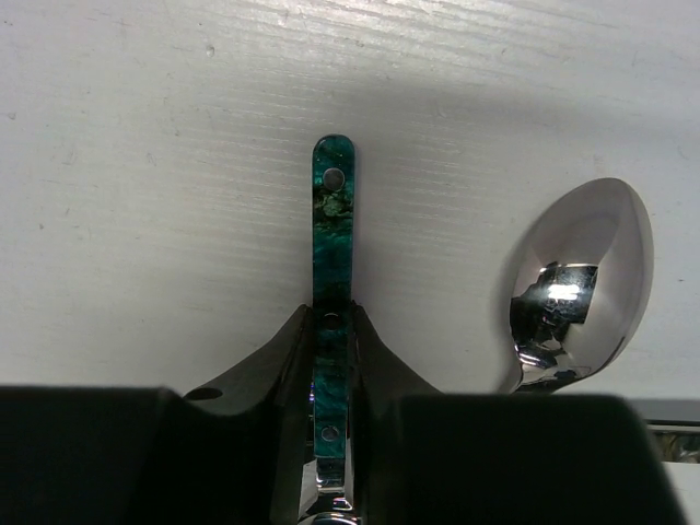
Q1. Estimate depth: point (278, 34). A rough figure will do.
A1. ~11 centimeters

Q2. Need depth of point (477, 336) from the camera. A rough figure will do.
A2. ~15 centimeters

Q3. the camera and point (556, 273) more than 7 centimeters apart?
A3. Yes

Q4. Let me know the depth of point (567, 176). A rough figure will do.
A4. ~13 centimeters

